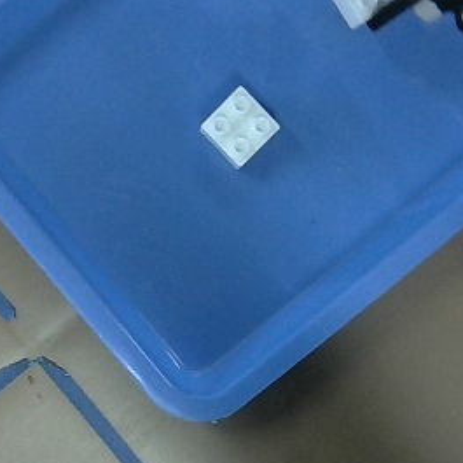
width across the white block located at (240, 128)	3.4 centimetres
